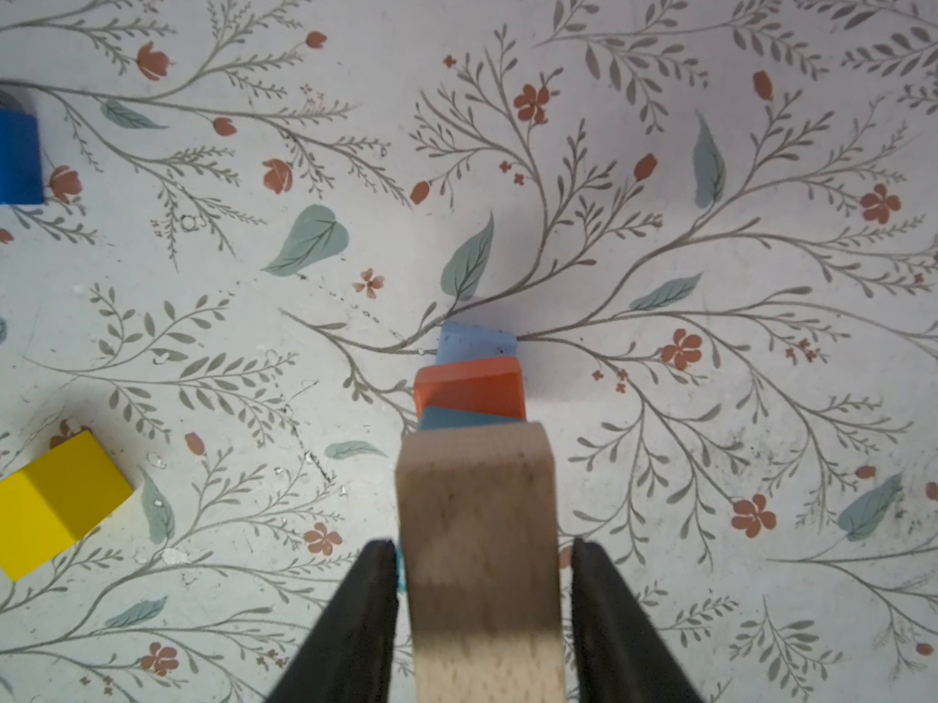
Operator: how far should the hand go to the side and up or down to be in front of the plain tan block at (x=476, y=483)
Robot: left 0.0 cm; up 2.1 cm
